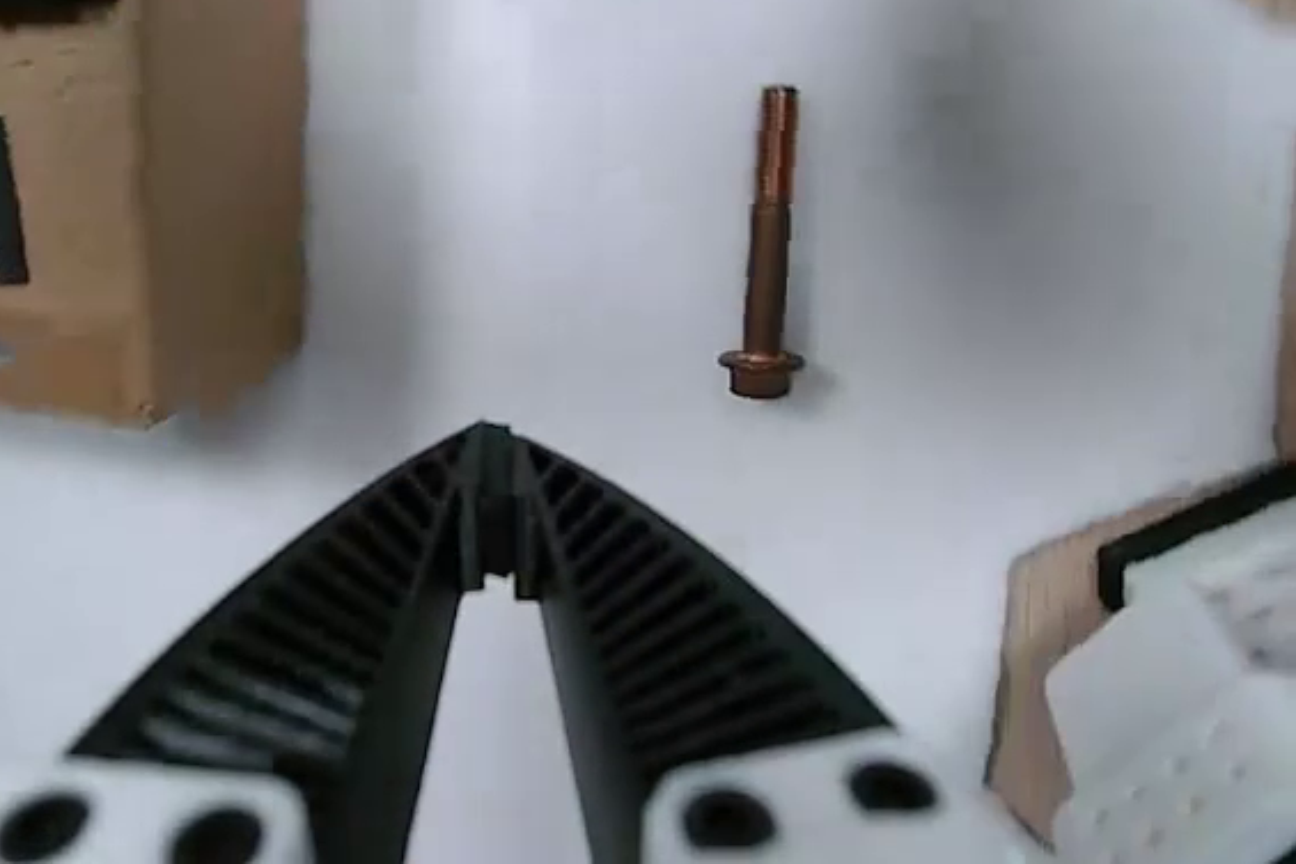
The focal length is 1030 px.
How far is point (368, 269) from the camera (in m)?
0.283
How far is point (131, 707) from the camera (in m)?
0.086
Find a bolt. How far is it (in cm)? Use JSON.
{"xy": [767, 246], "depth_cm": 23.8}
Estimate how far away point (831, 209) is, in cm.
24.2
